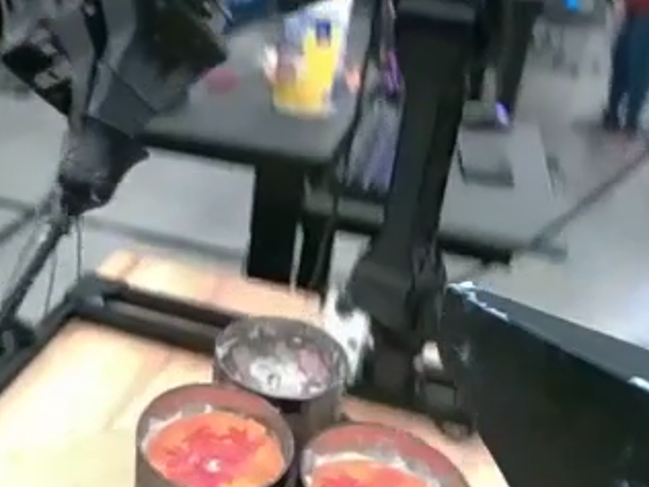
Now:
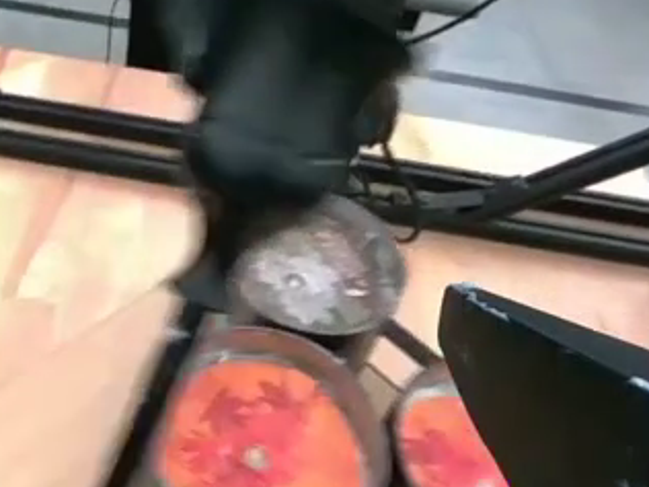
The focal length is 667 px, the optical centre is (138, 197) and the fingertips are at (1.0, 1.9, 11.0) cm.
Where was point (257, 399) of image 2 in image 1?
[224, 436]
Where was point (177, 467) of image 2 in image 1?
[160, 461]
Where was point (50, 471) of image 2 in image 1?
out of view
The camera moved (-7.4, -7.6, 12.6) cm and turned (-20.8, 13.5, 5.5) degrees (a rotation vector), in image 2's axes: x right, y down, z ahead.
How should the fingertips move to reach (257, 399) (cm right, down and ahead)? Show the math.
Same point in image 1: (224, 436)
Lens distortion: small
With the camera's turn undone = (224, 436) rotated by (20.8, -13.5, -5.5) degrees = (74, 182)
Parallax in y = 182 - 399 = -217 px
Pixels from centre = 182 - 197 = -15 px
Depth = (focal length × move down - pixels from centre × move ahead) / parallax = (667 × (-7.6) - (-15) × 12.6) / (-217) = (-5069.2 - (-189)) / (-217) = -4880.2 / (-217) = 22.5 cm
Right of the camera = (x - centre x) × depth / focal length = (257 - 138) × 22.5 / 667 = 4.0 cm
Down from the camera = (y - centre y) × depth / focal length = (399 - 197) × 22.5 / 667 = 6.8 cm
From the fingertips = (right, down, depth) - fingertips = (4.0, 6.8, 22.5) - (1.0, 1.9, 11.0) = (3.0, 4.9, 11.5) cm
Between the fingers? no
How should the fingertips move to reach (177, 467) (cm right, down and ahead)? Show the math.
Same point in image 1: (160, 461)
Lens distortion: small
With the camera's turn undone = (160, 461) rotated by (20.8, -13.5, -5.5) degrees = (16, 212)
Parallax in y = 212 - 467 = -255 px
Pixels from centre = 212 - 197 = 15 px
Depth = (focal length × move down - pixels from centre × move ahead) / parallax = (667 × (-7.6) - 15 × 12.6) / (-255) = (-5069.2 - 189) / (-255) = -5258.2 / (-255) = 20.6 cm
Right of the camera = (x - centre x) × depth / focal length = (177 - 138) × 20.6 / 667 = 1.2 cm
Down from the camera = (y - centre y) × depth / focal length = (467 - 197) × 20.6 / 667 = 8.3 cm
From the fingertips = (right, down, depth) - fingertips = (1.2, 8.3, 20.6) - (1.0, 1.9, 11.0) = (0.2, 6.4, 9.6) cm
Between the fingers? no
